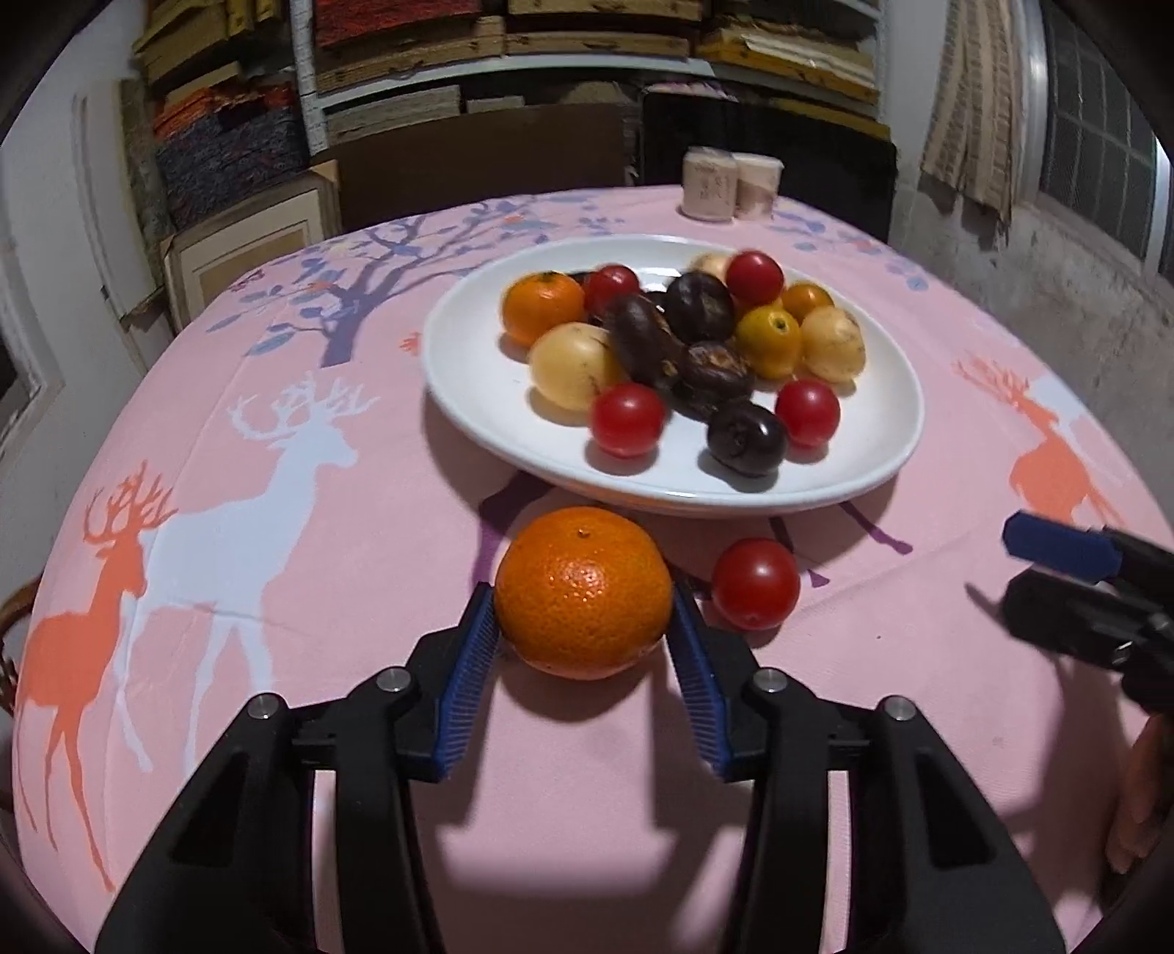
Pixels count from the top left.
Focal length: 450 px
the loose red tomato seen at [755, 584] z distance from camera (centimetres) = 12.6
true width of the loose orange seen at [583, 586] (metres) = 0.044
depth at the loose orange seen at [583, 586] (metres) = 0.099
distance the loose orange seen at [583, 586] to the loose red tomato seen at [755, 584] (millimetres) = 58
